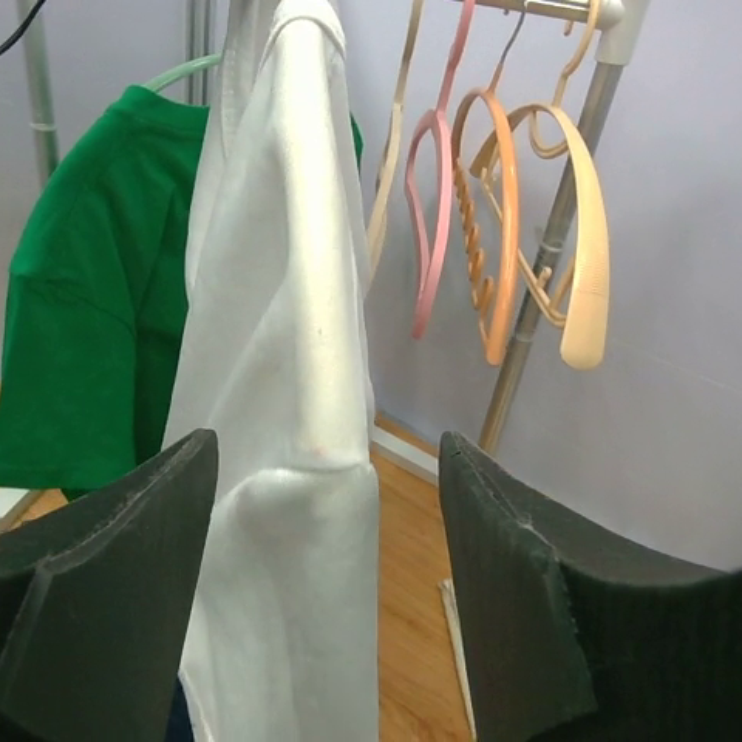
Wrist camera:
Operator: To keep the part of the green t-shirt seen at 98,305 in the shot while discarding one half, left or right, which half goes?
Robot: right
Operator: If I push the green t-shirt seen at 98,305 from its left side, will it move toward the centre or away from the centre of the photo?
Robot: toward the centre
